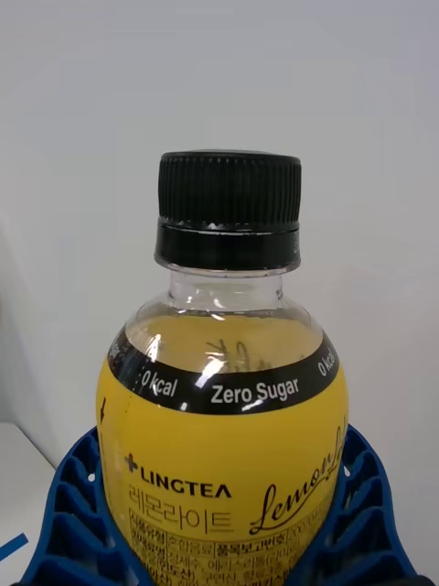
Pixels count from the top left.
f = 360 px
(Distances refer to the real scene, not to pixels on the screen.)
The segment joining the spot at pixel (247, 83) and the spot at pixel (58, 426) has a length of 53 cm.
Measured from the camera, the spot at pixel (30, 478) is 56 cm away.
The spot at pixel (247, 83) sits 25 cm from the camera.
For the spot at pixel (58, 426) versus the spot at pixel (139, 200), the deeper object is the spot at pixel (58, 426).
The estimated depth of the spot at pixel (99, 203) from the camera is 37 cm.
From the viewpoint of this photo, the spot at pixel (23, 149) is 43 cm away.
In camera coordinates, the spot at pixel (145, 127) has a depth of 31 cm.
